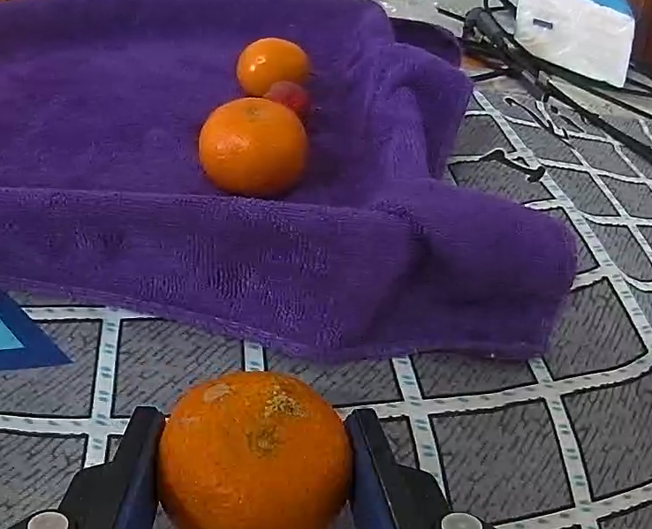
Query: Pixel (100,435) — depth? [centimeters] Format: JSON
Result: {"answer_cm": 12.9}
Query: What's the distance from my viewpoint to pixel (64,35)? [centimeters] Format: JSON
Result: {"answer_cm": 28.4}
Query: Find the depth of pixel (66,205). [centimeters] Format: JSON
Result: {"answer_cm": 13.9}
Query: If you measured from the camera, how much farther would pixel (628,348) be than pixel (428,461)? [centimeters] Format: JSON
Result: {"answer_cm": 2.4}
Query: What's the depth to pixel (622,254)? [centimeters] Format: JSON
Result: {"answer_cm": 19.9}
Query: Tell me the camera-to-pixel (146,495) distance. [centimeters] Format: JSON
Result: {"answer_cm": 8.8}
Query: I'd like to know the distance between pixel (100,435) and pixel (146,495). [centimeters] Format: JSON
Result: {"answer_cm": 4.9}
